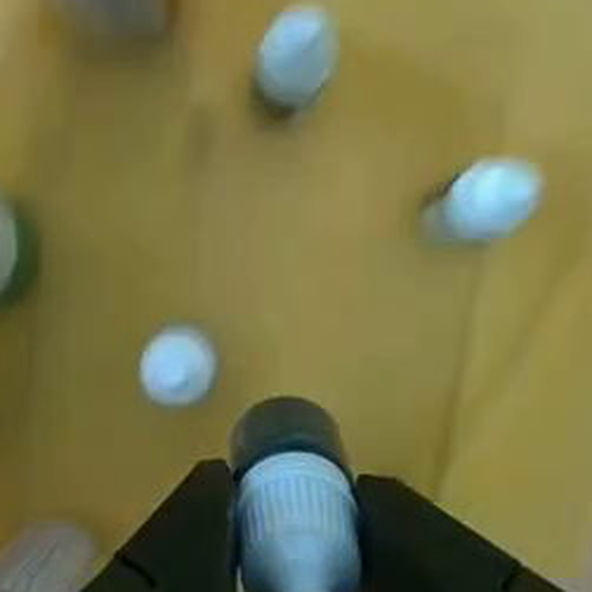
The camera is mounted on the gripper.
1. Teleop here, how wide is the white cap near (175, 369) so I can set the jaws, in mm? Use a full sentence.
The breadth of the white cap near (175, 369) is about 18 millimetres.
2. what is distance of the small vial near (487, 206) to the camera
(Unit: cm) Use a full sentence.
Relative to the camera, the small vial near (487, 206) sits at a depth of 17.3 centimetres.
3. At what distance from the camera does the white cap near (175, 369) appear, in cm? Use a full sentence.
In this image, the depth of the white cap near (175, 369) is roughly 17.7 centimetres.
